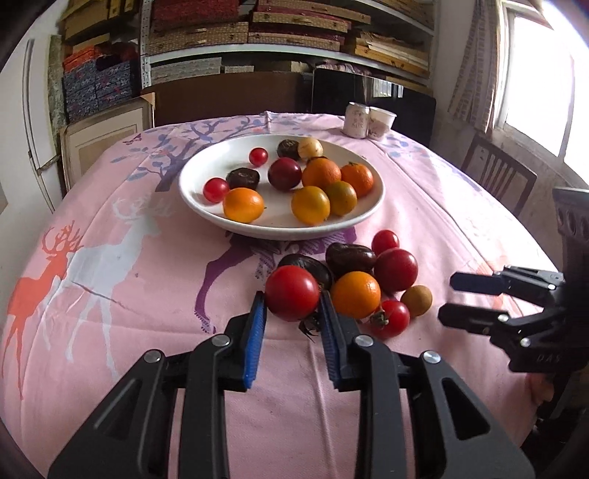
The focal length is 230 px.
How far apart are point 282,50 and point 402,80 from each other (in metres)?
0.823

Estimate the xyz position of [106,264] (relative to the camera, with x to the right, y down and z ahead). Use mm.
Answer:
(-188, 22, 173)

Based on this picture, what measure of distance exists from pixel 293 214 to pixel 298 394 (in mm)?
175

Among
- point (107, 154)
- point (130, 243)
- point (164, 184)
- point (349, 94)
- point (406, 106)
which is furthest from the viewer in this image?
point (406, 106)

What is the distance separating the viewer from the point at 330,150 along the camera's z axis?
34.5 centimetres

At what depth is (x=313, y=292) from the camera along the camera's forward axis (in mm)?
112

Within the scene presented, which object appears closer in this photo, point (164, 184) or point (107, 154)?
point (164, 184)

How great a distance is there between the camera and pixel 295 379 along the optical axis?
0.416 feet

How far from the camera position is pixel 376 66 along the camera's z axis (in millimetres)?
1058

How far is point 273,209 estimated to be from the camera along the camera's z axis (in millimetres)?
250

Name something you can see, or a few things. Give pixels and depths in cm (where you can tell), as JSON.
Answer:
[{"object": "brown longan", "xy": [417, 300], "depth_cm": 15.4}, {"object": "large red fruit", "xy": [396, 270], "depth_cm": 16.7}, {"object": "red tomato", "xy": [293, 297], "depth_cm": 10.8}, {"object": "white plate", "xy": [206, 210]}, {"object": "paper cup", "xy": [381, 122], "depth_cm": 49.3}, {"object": "wooden chair", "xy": [497, 177]}]

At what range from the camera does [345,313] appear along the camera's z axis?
0.488 feet

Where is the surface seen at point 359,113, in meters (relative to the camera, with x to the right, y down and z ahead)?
(0.169, -0.321, 0.481)

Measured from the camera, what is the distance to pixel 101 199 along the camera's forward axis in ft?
0.808

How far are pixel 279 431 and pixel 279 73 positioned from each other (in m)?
1.358

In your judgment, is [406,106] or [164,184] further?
[406,106]

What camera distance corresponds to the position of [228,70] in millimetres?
943
